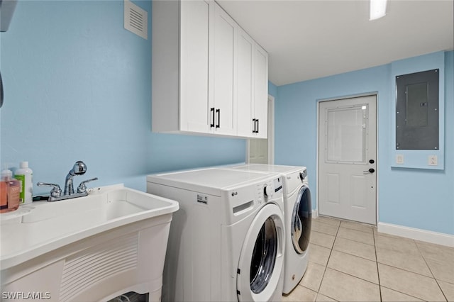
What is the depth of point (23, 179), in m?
0.931
